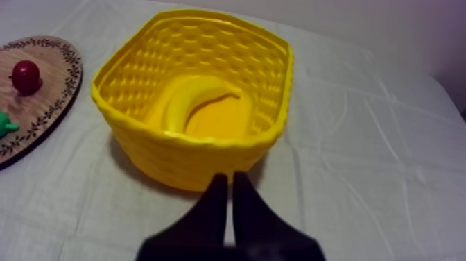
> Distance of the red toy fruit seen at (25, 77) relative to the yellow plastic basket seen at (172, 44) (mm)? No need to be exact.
Looks like 230 millimeters.
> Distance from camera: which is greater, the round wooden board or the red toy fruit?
The round wooden board, I'd say.
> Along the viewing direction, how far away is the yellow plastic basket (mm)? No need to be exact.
Roughly 356 millimeters.
